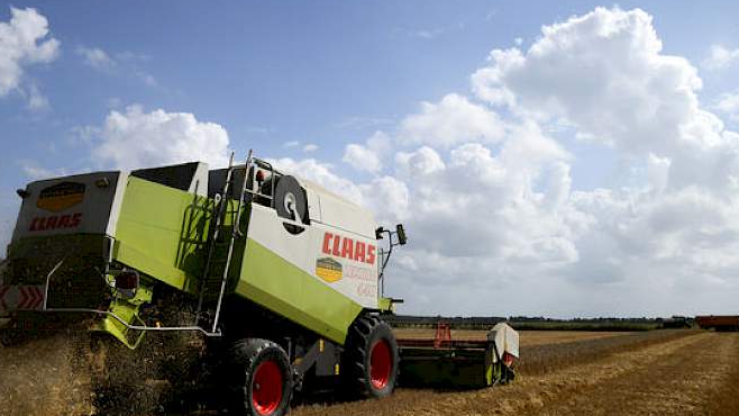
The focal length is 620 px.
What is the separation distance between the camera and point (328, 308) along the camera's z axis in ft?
29.0

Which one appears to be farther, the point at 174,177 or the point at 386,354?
the point at 386,354

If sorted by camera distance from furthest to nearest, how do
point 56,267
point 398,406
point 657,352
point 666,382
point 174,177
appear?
1. point 657,352
2. point 666,382
3. point 398,406
4. point 174,177
5. point 56,267

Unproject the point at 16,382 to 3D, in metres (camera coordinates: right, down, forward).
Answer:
(-3.43, 1.70, 5.67)

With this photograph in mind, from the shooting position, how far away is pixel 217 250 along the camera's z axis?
23.4 feet

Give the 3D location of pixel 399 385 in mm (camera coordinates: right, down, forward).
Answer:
(524, 3249, 11473)

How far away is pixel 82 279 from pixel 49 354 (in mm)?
790

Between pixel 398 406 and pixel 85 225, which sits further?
pixel 398 406

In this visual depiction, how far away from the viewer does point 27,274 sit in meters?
6.21

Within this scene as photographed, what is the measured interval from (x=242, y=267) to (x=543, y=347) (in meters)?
20.4

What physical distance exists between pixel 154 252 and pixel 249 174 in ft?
5.72

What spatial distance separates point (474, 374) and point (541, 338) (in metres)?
29.1

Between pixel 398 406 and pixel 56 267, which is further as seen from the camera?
pixel 398 406

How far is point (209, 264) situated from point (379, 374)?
13.8ft

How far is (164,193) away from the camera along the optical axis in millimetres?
6572

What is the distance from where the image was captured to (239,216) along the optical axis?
23.6 feet

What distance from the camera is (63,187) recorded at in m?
6.31

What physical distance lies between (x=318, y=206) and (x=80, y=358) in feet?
13.1

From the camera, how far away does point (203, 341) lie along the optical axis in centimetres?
687

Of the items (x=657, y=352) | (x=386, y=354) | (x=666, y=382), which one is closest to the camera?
(x=386, y=354)

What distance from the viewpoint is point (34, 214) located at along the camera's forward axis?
642cm

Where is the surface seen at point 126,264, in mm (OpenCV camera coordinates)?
(-2417, 565, 5956)

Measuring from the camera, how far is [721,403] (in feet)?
34.0
